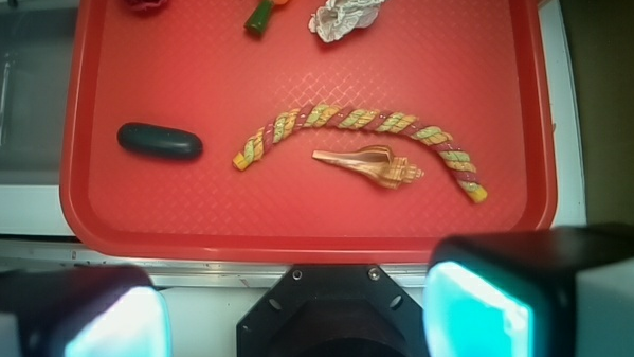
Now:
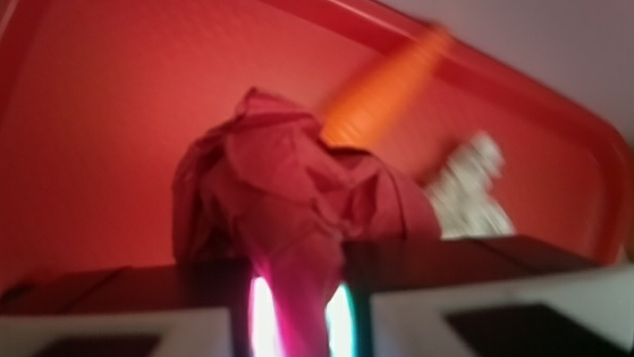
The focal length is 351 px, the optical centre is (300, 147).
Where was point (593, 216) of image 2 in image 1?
out of view
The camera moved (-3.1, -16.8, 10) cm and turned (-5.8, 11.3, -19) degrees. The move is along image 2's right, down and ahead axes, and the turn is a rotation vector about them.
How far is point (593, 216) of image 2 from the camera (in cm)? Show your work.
Match in image 1: out of view, so can't triangulate
Depth ≈ 21.4 cm
